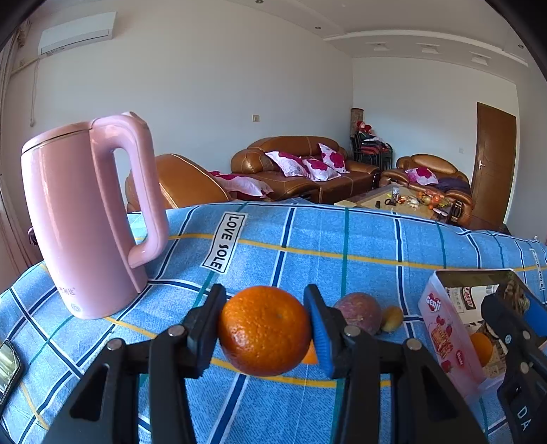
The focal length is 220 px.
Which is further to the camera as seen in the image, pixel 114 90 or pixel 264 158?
pixel 264 158

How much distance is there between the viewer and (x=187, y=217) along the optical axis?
31.7cm

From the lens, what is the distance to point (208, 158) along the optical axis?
7.244 feet

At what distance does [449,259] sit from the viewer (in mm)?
230

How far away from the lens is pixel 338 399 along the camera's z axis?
0.382 ft

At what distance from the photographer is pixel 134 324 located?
0.17 metres

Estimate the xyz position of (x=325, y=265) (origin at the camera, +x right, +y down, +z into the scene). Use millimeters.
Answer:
(63, 52, 250)

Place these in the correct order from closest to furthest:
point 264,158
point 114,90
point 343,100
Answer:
point 114,90 → point 264,158 → point 343,100

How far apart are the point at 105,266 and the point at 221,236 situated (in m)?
0.16

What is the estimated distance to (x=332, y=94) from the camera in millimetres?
3301

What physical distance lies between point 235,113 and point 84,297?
250.4cm

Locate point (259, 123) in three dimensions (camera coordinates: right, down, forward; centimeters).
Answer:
(-16.7, -125.1, 251.7)

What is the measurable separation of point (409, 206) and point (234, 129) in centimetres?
199.0

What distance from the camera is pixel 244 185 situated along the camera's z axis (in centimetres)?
133.6

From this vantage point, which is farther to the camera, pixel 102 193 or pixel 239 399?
pixel 102 193

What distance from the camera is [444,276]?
0.19 m

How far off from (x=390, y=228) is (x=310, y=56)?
366.9cm

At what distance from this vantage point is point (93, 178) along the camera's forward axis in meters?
0.15

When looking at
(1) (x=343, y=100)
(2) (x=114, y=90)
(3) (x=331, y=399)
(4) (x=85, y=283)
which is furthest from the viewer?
(1) (x=343, y=100)

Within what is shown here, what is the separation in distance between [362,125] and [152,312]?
418.7 centimetres

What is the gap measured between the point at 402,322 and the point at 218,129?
242.0 centimetres

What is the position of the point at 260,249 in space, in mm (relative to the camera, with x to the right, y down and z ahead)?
(-16, 34, 268)

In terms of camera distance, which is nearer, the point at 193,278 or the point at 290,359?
the point at 290,359
